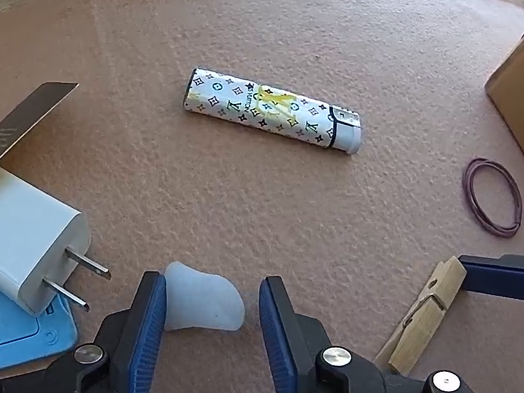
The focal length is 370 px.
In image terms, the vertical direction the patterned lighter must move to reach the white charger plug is down.
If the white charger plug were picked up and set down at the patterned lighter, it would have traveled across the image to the right.
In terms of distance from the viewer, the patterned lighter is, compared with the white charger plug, farther.
